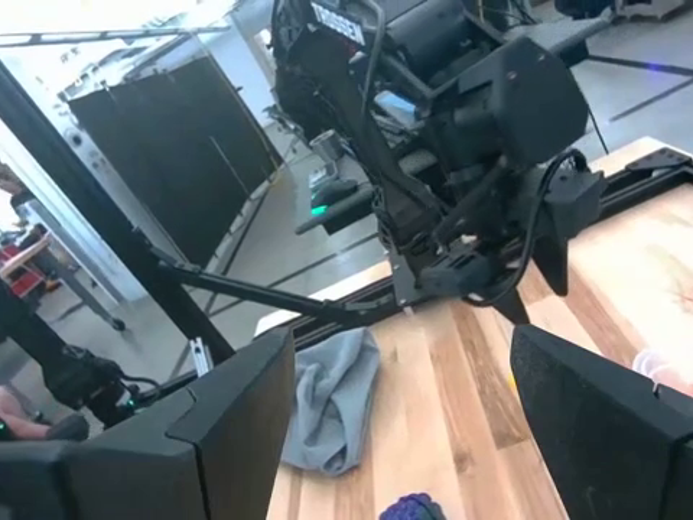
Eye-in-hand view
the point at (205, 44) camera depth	5.05 meters
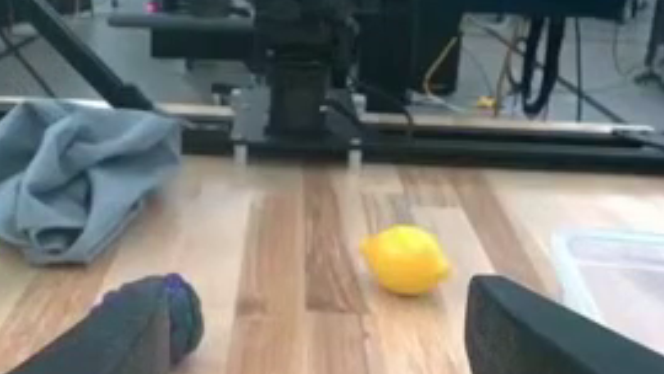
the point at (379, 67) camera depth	1.18 meters
